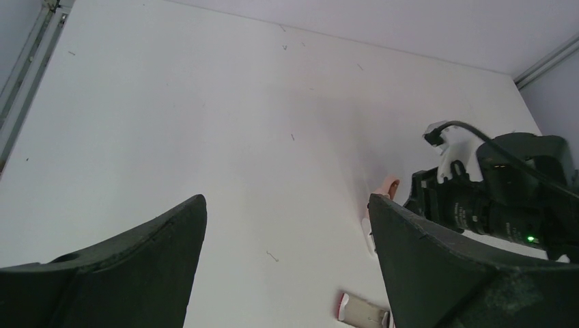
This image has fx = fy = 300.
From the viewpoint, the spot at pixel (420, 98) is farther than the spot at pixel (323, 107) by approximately 10.5 cm.
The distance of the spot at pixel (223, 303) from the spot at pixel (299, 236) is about 14.3 cm.
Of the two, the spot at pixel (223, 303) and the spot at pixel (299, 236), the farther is the spot at pixel (299, 236).
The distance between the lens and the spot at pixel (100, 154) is 41.9 cm.
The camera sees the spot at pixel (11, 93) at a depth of 42.7 cm.
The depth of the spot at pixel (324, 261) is 44.7 cm.
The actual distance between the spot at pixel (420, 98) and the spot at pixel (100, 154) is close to 65.5 cm.
